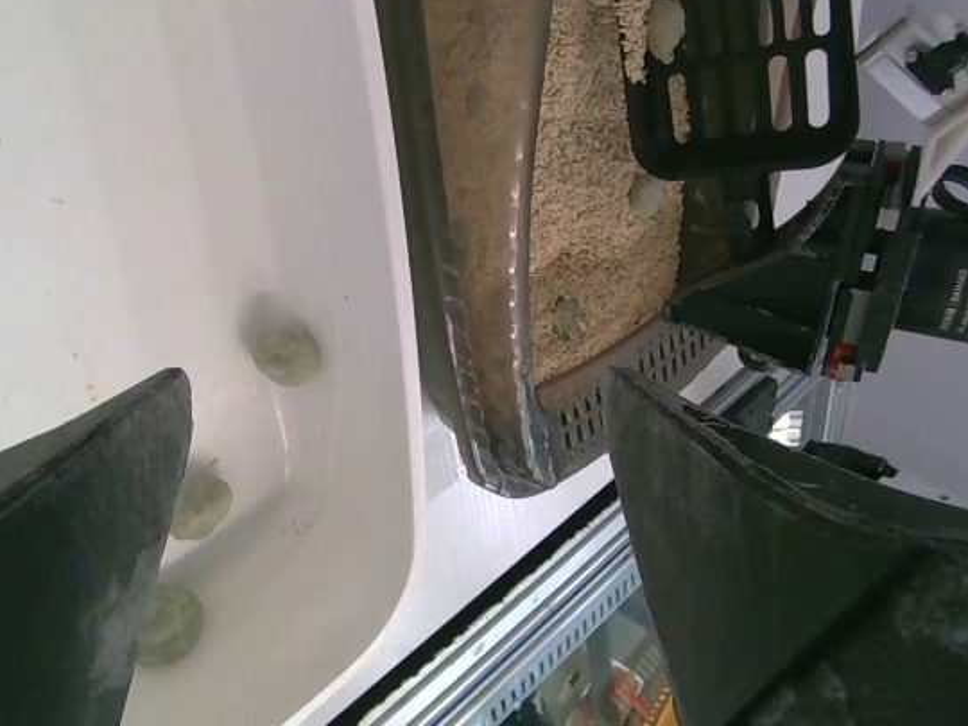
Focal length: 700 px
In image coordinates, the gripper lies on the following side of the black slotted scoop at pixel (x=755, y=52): left.
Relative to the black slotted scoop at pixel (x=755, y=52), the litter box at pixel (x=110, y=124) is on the left in the image.
